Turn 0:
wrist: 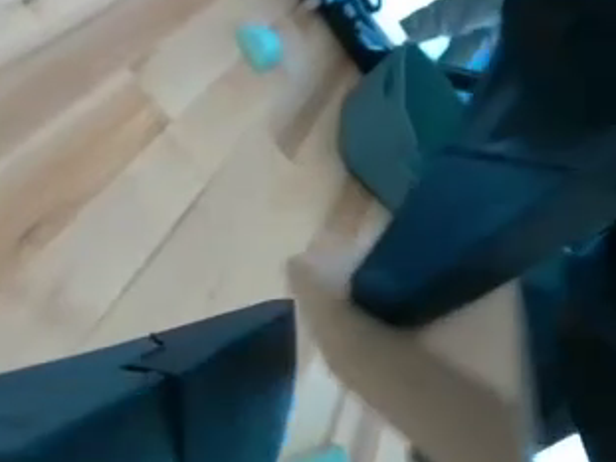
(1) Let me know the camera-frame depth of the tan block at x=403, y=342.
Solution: 3.7 inches
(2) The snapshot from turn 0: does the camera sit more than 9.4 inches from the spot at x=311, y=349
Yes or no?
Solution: yes
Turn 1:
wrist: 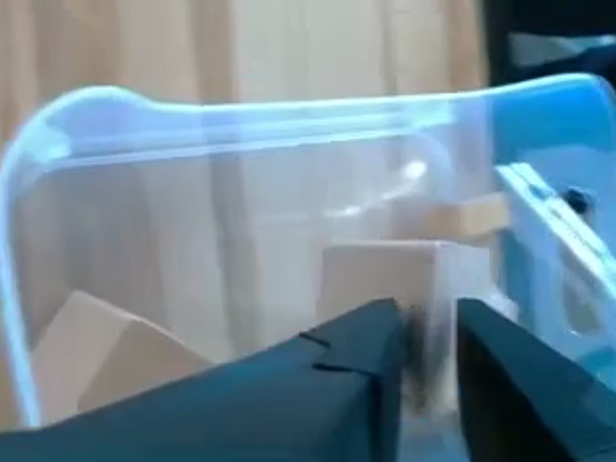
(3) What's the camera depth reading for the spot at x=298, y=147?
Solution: 9.4 inches
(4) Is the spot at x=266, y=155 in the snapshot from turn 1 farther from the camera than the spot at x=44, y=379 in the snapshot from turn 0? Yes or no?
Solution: yes
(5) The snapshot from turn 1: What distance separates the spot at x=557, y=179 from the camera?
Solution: 12.6 inches
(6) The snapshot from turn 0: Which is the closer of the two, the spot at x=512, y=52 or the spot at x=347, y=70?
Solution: the spot at x=512, y=52
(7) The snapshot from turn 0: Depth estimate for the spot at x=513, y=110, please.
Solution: 4.7 inches
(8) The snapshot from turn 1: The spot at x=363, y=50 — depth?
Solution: 10.1 inches
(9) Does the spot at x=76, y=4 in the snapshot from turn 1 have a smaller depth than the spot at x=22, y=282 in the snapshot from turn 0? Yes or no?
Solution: yes
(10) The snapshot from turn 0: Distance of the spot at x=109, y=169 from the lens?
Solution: 14.9 inches
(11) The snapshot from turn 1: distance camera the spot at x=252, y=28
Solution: 9.0 inches
